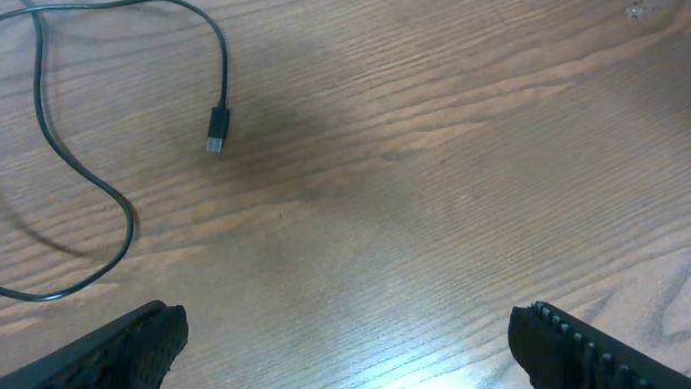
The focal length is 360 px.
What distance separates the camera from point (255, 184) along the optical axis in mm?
311

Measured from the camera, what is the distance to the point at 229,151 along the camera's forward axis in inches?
12.51

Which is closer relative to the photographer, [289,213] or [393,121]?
[289,213]

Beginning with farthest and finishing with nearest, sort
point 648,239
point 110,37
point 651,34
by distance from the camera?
point 651,34, point 110,37, point 648,239

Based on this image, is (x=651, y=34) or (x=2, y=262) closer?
(x=2, y=262)

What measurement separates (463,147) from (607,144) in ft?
0.46

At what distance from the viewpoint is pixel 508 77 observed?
13.66 inches

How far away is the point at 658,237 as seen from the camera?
1.027ft

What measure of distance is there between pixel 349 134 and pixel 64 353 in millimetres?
279

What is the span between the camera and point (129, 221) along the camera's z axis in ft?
0.97

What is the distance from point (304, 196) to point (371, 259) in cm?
7.8

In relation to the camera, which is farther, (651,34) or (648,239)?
(651,34)

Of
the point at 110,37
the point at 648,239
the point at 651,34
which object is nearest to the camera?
the point at 648,239

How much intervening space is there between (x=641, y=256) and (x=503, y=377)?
0.17m

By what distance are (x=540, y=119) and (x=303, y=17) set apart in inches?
9.88

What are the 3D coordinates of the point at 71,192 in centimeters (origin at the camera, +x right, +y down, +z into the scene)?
(-23.2, -0.1, 30.4)

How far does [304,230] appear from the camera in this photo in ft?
0.99

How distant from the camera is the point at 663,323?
29.5cm

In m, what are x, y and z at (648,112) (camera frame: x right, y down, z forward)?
(0.297, -0.081, 0.343)

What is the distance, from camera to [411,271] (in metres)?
0.30

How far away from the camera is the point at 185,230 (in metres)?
0.30

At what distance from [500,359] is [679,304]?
16.6cm

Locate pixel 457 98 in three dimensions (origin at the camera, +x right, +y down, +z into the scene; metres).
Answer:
(0.107, -0.091, 0.339)
